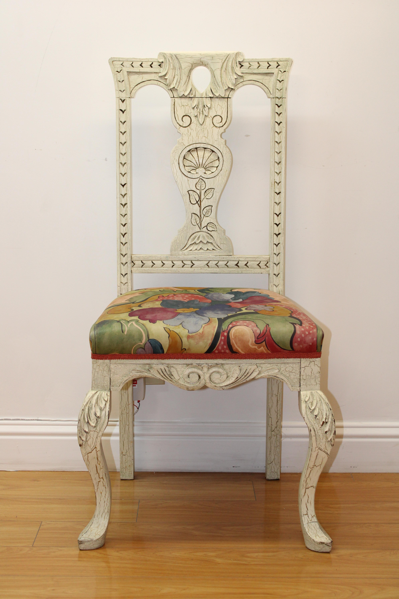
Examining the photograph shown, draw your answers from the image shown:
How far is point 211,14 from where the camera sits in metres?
1.38

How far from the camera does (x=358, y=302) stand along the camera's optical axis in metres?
1.49

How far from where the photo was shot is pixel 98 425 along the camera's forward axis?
1002mm

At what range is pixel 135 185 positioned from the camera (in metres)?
1.45

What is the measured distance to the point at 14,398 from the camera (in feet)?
4.96

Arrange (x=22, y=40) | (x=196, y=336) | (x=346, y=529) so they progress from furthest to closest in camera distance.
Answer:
(x=22, y=40)
(x=346, y=529)
(x=196, y=336)

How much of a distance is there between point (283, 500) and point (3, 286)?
109cm

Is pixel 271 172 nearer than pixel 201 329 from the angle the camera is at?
No

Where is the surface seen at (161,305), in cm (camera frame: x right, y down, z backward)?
(-9, 1, -105)

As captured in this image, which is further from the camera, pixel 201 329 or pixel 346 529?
pixel 346 529

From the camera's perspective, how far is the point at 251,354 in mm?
977

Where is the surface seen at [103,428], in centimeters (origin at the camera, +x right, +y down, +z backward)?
(-21, 28, -101)

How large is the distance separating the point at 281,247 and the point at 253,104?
1.54ft

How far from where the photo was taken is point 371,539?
3.71 ft

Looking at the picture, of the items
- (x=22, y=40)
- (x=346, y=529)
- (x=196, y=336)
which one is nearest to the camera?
(x=196, y=336)

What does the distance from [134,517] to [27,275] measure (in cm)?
81

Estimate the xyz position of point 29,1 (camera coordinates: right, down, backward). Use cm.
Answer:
(-52, -90, -138)

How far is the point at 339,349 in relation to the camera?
151 cm

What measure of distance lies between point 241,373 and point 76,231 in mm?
769

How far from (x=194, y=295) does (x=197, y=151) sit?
451 millimetres

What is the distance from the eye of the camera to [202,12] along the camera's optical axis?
4.54ft

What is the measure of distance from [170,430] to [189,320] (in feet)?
2.14
